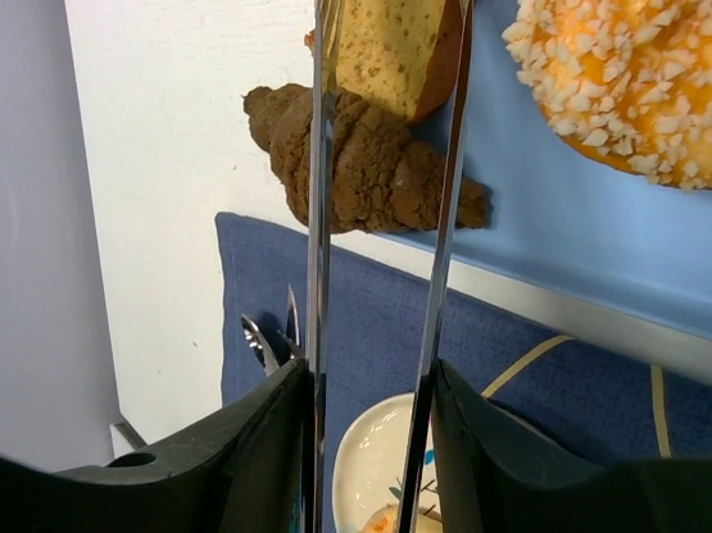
**Question:** Suppose a sheet of paper hides the photo's left half. Would most of the blue tray near (701, 263) be hidden?
**Answer:** no

**Question:** After spinning the image half a turn, is the sugar bun near (678, 92) on the left-hand side?
**Answer:** yes

